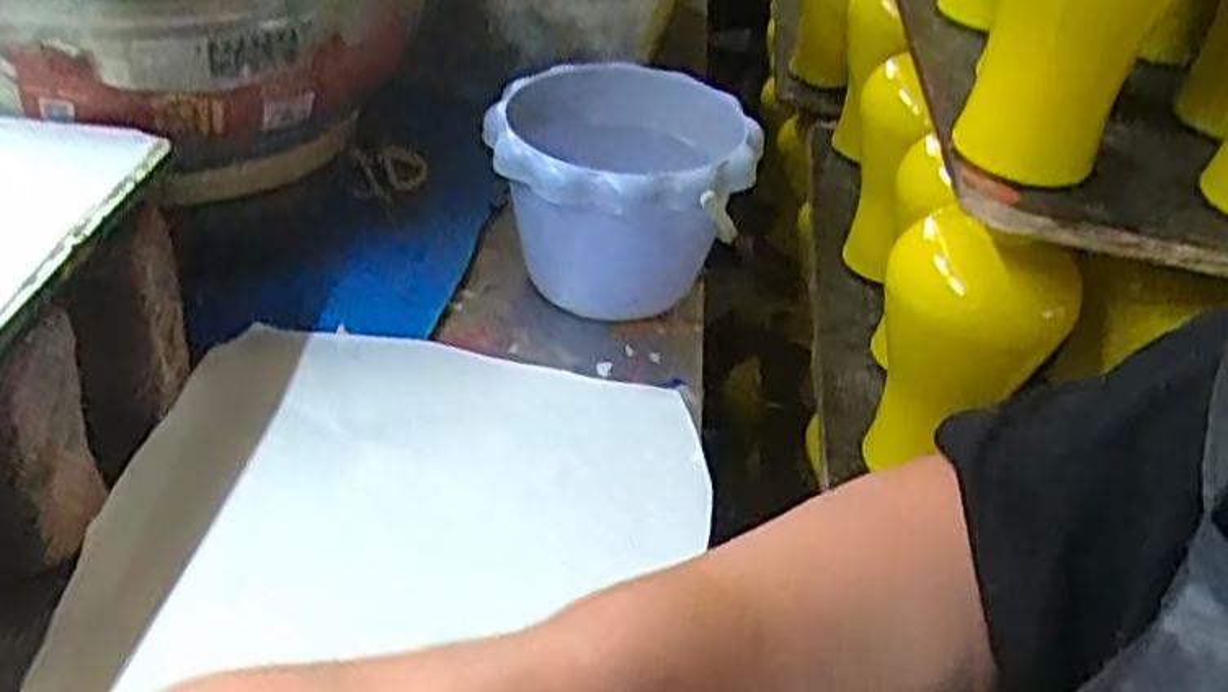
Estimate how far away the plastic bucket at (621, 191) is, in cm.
68.8
